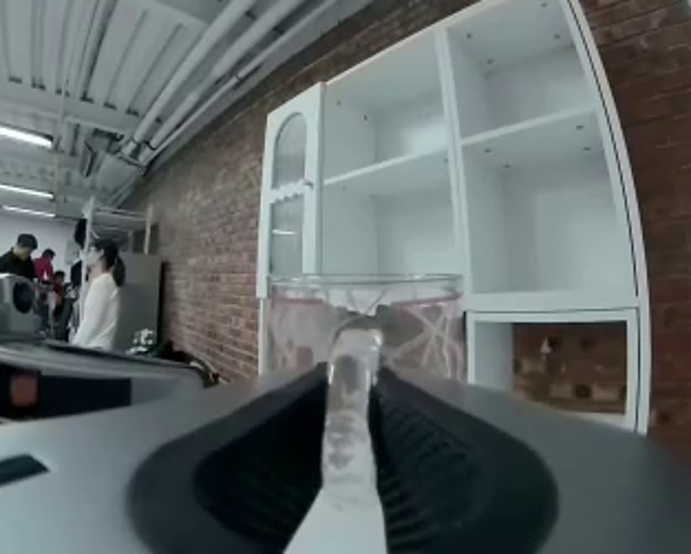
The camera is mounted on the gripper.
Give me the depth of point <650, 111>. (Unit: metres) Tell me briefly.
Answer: Point <650, 111> appears at a camera distance of 0.55 metres.
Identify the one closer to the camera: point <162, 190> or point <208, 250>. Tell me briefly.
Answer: The nearer to the camera, of point <162, 190> and point <208, 250>, is point <208, 250>.
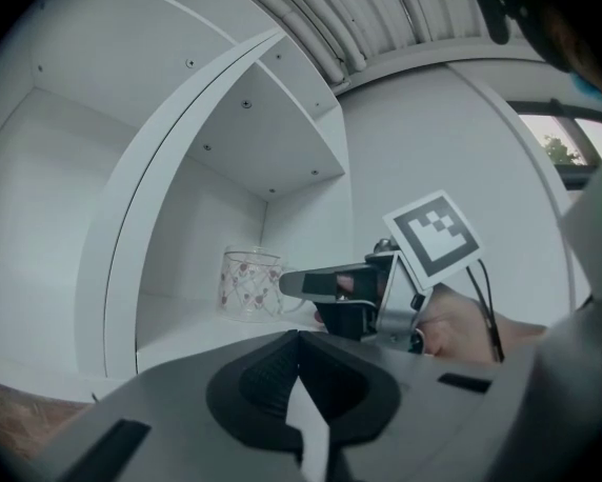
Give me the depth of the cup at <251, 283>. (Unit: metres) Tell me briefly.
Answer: The cup at <251, 283> appears at a camera distance of 0.17 metres.
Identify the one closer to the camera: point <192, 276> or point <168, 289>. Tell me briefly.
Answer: The nearer to the camera, of point <192, 276> and point <168, 289>, is point <168, 289>.
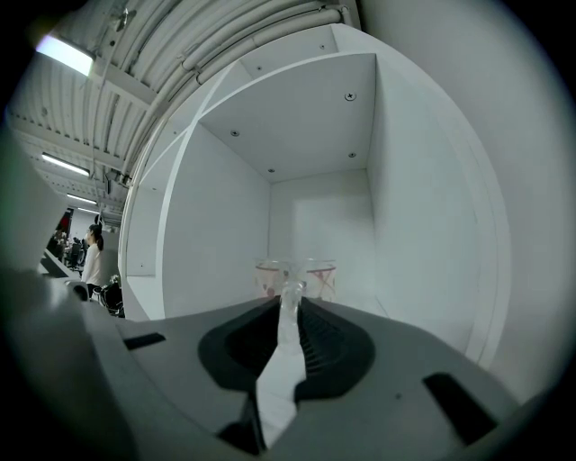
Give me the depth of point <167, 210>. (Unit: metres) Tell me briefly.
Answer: Point <167, 210> appears at a camera distance of 0.13 metres.
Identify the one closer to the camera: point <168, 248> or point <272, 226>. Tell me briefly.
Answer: The nearer to the camera, of point <168, 248> and point <272, 226>, is point <168, 248>.
